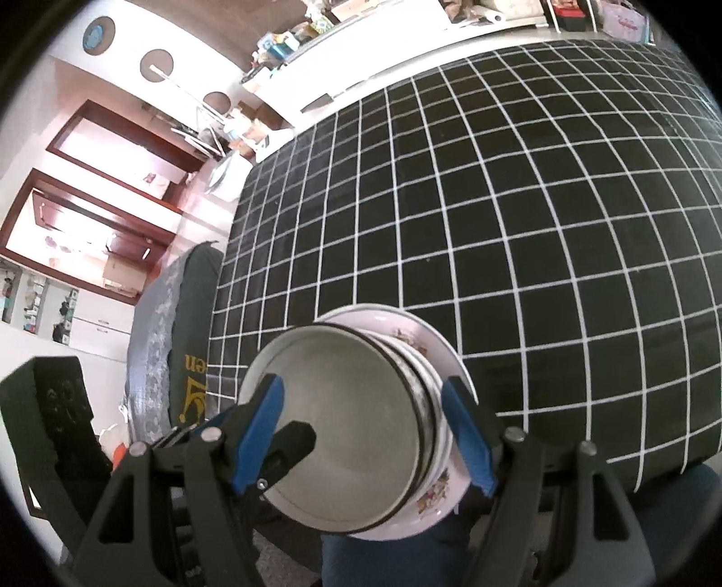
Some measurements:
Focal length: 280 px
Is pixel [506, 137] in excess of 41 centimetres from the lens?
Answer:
no
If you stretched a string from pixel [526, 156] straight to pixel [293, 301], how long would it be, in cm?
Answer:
roughly 31.7 centimetres
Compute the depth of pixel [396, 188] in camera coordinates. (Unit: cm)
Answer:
roughly 29.5 centimetres
